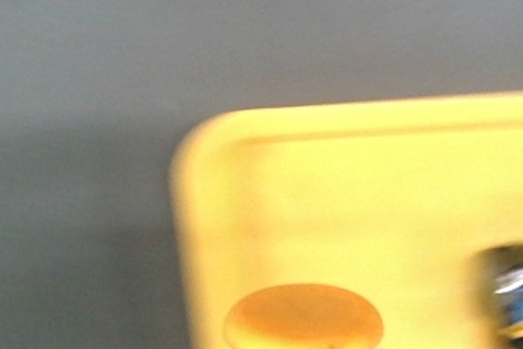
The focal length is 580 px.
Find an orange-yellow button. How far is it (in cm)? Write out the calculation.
Pixel: (304, 328)
Opposite edges: (224, 329), (382, 329)
Size in the image = 382 - 224 = 158 px
Real size ~ 3.8 cm
Distance from the camera = focal length * real size / size in the image = 580 * 3.8 / 158 = 13.9 cm
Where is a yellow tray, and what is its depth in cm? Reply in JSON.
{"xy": [380, 200], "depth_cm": 33.7}
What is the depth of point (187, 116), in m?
0.315
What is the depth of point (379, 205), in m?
0.338
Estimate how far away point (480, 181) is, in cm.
33.8
